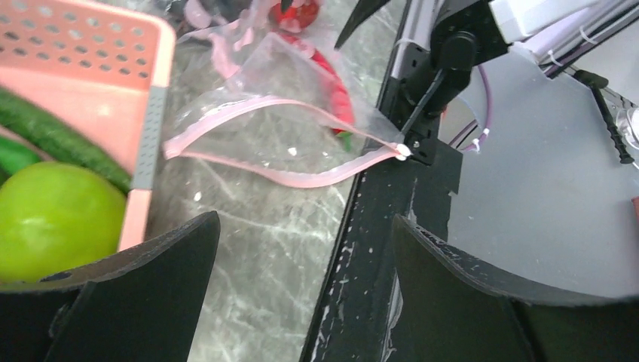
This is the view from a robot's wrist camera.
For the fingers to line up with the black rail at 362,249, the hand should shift 4.8 cm right.
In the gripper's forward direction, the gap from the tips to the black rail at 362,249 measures 7.3 cm.
